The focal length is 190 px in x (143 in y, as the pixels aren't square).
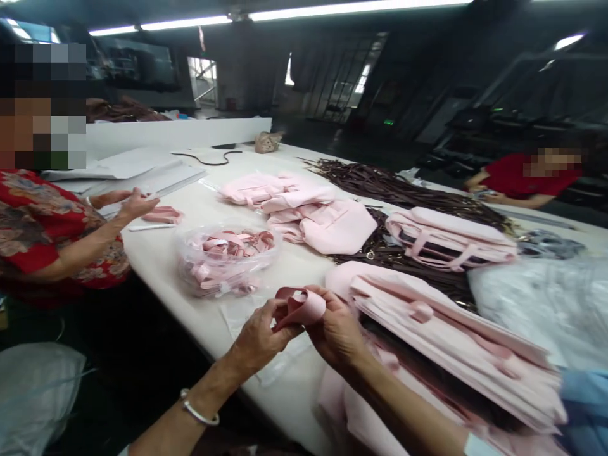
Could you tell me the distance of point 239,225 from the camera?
0.759 meters

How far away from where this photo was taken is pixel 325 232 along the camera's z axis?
78.0 centimetres

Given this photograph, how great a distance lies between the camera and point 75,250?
13.89 inches

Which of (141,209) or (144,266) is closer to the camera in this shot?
(141,209)

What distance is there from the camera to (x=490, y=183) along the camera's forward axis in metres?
1.891

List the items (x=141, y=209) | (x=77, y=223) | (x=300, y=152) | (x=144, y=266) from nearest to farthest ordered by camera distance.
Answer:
1. (x=77, y=223)
2. (x=141, y=209)
3. (x=144, y=266)
4. (x=300, y=152)

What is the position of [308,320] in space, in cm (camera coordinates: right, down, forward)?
(0.3, 18.1, 30.6)

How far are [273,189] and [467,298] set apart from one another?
2.878 feet

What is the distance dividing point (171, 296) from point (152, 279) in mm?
109

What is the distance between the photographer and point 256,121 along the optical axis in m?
1.647

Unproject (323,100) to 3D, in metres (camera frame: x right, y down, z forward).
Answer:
(0.631, -5.887, 6.704)

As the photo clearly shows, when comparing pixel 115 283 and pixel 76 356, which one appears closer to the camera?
pixel 115 283

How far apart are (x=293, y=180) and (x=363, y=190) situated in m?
0.446

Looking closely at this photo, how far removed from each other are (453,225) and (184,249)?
2.901 ft

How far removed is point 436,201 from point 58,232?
1554mm

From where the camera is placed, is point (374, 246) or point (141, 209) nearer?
point (141, 209)

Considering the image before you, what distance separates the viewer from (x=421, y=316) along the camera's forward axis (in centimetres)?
41.9

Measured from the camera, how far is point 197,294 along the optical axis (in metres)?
0.516

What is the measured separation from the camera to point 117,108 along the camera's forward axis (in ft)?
4.542

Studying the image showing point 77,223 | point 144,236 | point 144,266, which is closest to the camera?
point 77,223

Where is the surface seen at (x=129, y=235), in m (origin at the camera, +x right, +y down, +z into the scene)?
(-0.672, 0.041, 0.638)

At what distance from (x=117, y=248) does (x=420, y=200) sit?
1.438 m

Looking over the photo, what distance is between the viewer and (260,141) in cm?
155.8
